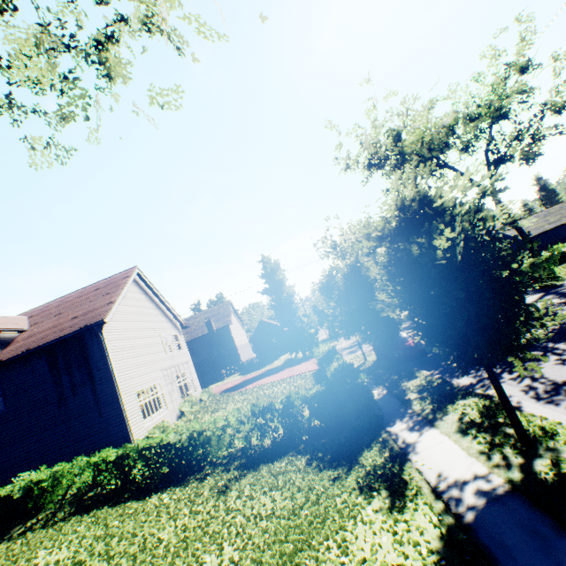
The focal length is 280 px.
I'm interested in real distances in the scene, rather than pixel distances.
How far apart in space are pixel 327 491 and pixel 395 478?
64.3 inches

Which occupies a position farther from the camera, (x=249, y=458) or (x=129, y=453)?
(x=129, y=453)

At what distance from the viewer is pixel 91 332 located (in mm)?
15398

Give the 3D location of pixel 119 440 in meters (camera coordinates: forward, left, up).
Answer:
(14.47, 8.34, -8.07)

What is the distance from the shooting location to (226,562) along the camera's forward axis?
554 cm

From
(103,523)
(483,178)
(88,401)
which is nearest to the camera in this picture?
(483,178)

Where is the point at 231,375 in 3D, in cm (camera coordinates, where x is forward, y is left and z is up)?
(3900, 713, -1274)

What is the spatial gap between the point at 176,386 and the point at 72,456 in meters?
6.96

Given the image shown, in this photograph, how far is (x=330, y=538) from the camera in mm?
5445

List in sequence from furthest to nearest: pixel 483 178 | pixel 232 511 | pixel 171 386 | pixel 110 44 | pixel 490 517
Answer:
pixel 171 386 → pixel 110 44 → pixel 232 511 → pixel 483 178 → pixel 490 517

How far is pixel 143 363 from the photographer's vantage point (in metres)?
17.9

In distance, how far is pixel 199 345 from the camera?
4288cm

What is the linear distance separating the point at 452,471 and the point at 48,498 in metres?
13.7

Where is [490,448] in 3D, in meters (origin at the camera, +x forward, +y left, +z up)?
(6.16, -4.51, -3.61)

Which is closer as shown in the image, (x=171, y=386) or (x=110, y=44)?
(x=110, y=44)

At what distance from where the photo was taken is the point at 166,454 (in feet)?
34.1

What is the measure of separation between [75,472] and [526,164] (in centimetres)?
3474

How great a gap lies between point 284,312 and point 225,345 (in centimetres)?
1184

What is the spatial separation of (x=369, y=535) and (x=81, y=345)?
16.1m

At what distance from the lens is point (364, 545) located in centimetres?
504

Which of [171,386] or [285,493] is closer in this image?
[285,493]

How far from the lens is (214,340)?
42.2 metres

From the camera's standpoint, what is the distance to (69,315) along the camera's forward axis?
1745 centimetres
